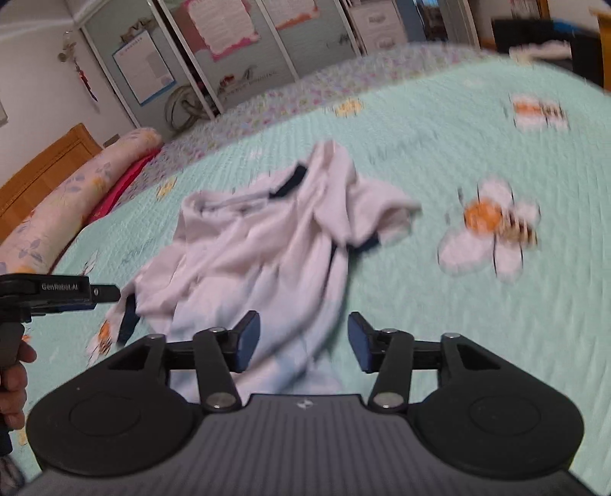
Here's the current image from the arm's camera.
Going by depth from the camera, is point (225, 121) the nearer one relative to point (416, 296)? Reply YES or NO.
NO
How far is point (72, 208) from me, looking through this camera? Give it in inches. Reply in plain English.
From the look of it, point (72, 208) is 34.1 in from the camera.
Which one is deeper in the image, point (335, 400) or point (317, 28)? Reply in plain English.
As for point (317, 28) and point (335, 400), the farther away is point (317, 28).
